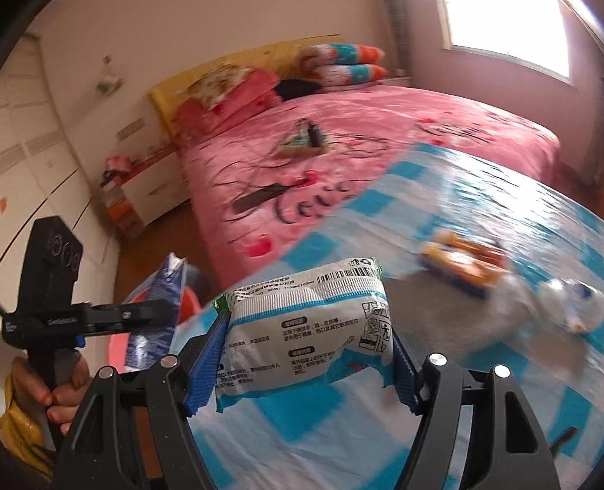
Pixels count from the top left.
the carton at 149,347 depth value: 14.2 cm
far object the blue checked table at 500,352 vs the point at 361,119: The point at 361,119
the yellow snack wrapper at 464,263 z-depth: 15.9 cm
